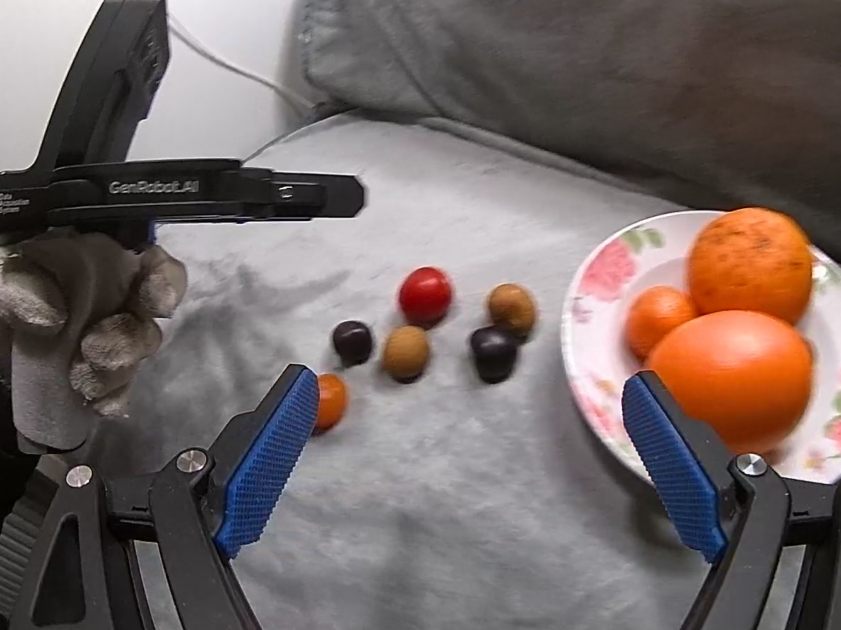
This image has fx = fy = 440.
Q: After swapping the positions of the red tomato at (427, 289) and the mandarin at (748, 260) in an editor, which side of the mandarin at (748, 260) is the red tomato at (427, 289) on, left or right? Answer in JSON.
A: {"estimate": "right"}
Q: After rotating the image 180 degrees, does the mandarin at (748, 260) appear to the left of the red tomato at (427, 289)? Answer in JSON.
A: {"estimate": "yes"}
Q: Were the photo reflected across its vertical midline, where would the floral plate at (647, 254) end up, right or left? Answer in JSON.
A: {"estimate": "left"}
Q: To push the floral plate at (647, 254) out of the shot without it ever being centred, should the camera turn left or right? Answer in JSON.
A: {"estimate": "left"}
